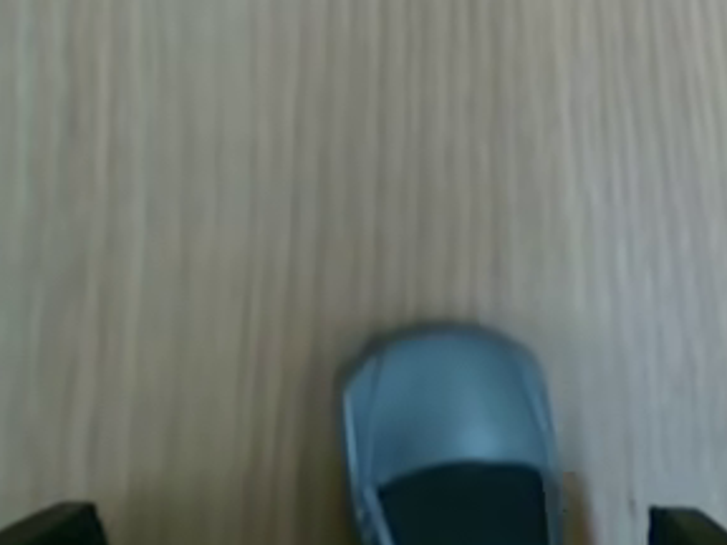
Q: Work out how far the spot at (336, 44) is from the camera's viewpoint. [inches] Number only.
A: 4.8
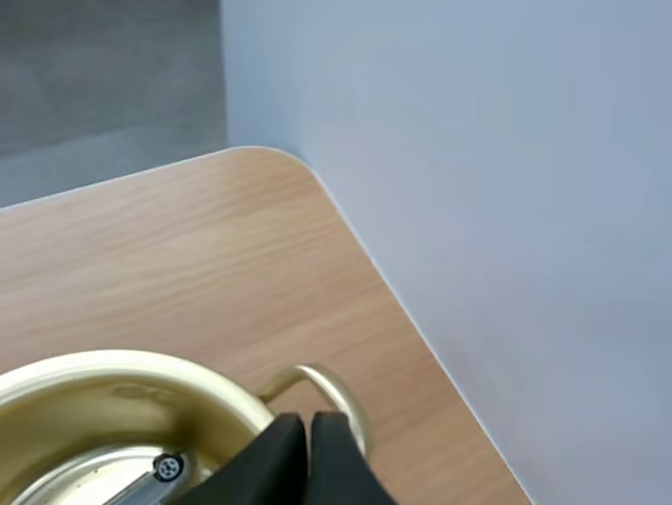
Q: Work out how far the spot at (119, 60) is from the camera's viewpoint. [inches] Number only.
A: 60.4
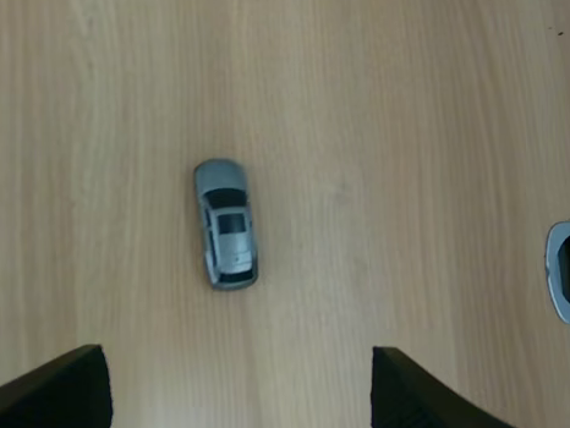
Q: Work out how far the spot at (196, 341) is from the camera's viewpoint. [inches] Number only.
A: 9.5
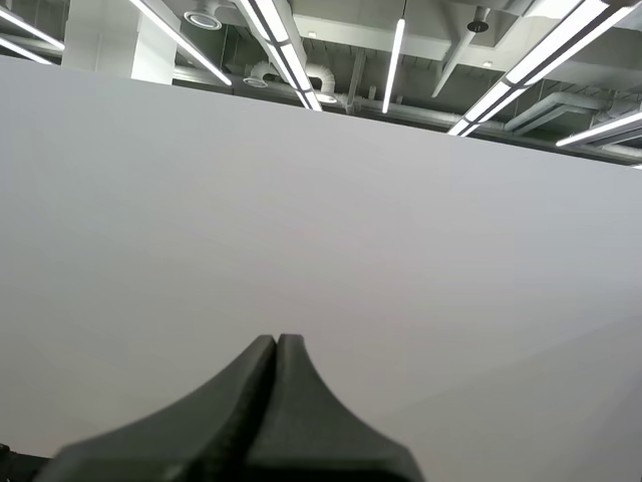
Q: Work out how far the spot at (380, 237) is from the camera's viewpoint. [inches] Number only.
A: 23.0
